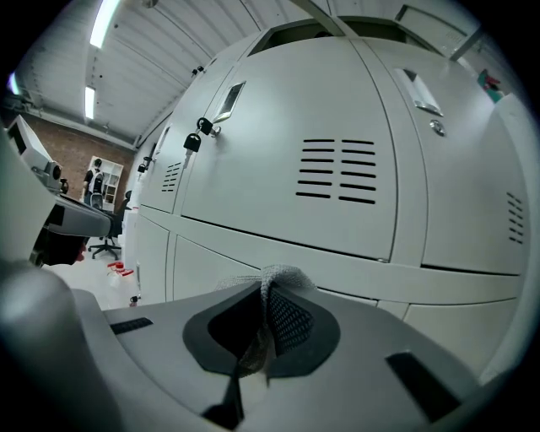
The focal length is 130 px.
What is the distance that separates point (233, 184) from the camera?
5.64 inches

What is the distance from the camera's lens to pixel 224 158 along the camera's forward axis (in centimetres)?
15.7

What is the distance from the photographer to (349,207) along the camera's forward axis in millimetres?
92

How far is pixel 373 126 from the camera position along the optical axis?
87mm

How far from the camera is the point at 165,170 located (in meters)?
0.24

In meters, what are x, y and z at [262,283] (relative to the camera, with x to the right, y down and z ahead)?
(-0.004, 0.055, 0.100)

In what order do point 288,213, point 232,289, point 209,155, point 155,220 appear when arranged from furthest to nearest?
point 155,220 → point 209,155 → point 288,213 → point 232,289

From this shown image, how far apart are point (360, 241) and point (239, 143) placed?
17.2cm

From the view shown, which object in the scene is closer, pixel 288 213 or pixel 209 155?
pixel 288 213

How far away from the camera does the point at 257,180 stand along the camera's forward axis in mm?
130

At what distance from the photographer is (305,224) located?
10.5 centimetres

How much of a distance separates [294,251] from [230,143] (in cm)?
15.8

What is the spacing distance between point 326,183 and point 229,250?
0.381 ft

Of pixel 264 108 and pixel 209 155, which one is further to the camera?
pixel 209 155

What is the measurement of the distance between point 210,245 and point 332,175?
151mm

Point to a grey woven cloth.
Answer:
[283, 274]

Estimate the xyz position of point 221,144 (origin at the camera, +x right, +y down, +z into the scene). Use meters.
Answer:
(-0.068, -0.105, 0.165)

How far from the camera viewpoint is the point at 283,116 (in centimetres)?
12.9

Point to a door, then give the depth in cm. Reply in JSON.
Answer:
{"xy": [321, 178], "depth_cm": 10.4}
